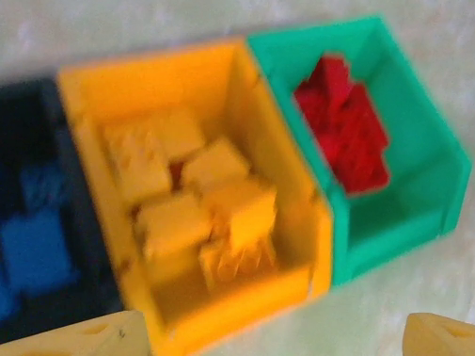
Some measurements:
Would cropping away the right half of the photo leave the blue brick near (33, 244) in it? yes
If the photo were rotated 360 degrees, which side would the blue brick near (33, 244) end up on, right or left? left
